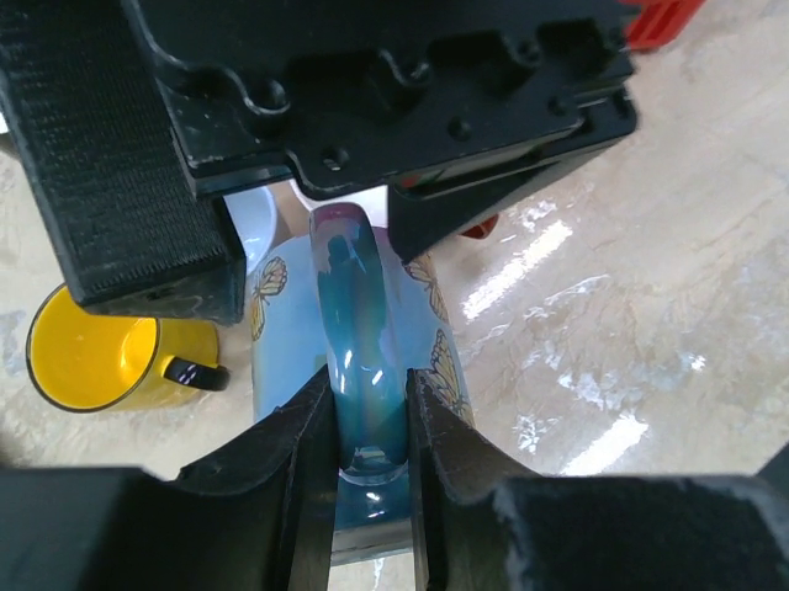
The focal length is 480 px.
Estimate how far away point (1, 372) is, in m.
0.38
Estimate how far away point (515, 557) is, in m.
0.03
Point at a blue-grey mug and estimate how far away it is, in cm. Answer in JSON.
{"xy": [335, 301], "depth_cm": 13.0}
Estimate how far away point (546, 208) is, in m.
0.37
